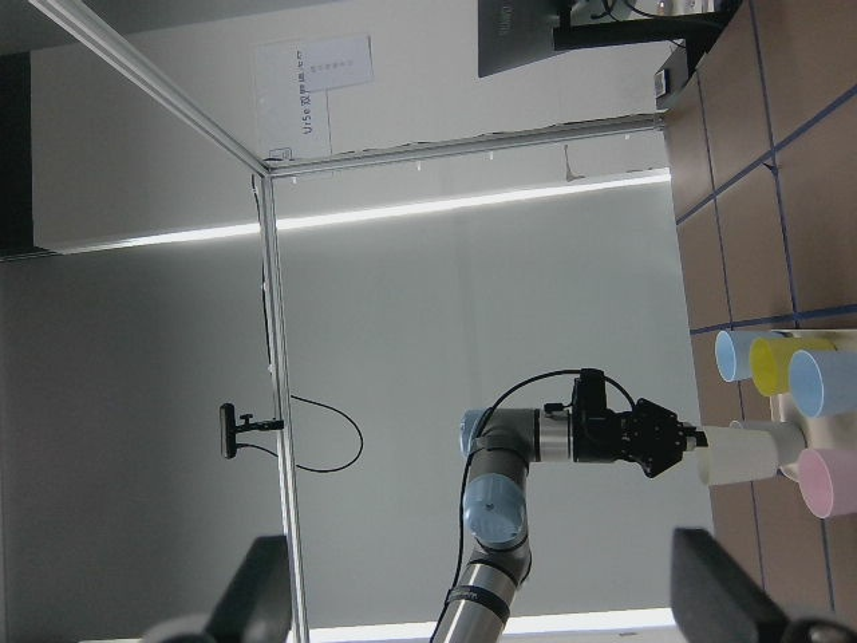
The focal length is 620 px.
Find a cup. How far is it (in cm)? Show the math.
Pixel: (825, 469)
Endpoints: (827, 449), (827, 516)
Apparent span = 516 - 449 = 67 px
Actual span ~ 7.2 cm
Depth = focal length * actual span / apparent span = 620 * 7.2 / 67 = 66.6 cm
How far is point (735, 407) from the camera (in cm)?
112.7
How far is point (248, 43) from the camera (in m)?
2.640
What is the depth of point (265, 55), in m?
2.621
